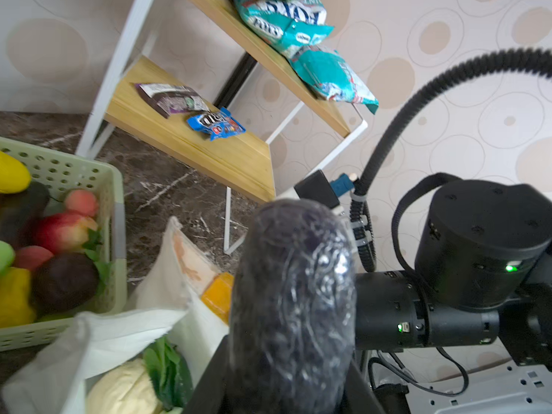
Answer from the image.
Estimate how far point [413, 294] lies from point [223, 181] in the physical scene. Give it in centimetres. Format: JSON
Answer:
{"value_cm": 29.9}
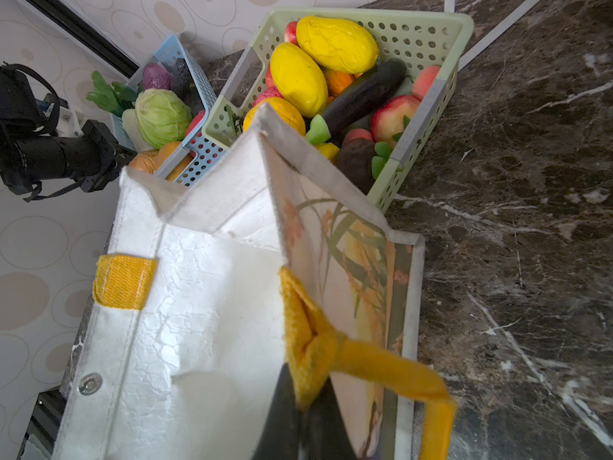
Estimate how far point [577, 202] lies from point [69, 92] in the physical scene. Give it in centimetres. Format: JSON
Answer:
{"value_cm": 88.5}
